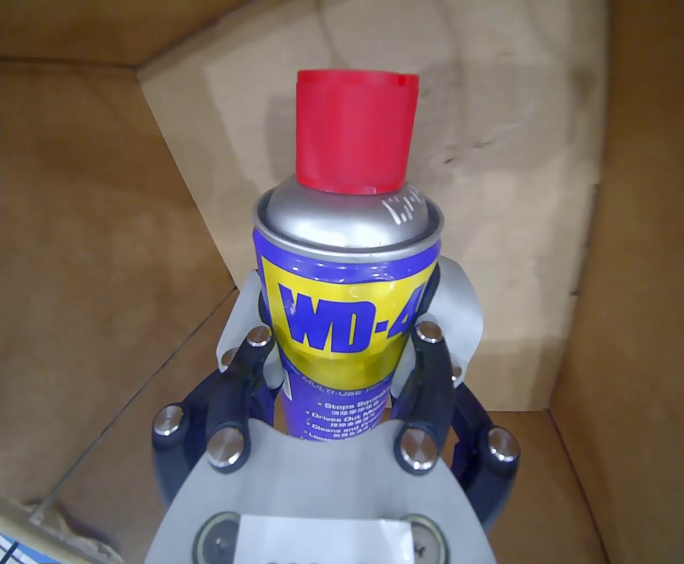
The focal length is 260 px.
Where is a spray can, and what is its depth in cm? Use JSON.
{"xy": [348, 240], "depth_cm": 6.7}
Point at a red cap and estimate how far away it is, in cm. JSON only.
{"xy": [355, 118], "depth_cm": 6.0}
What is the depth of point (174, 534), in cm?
4.4
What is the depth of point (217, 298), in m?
0.172
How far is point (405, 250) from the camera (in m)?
0.068
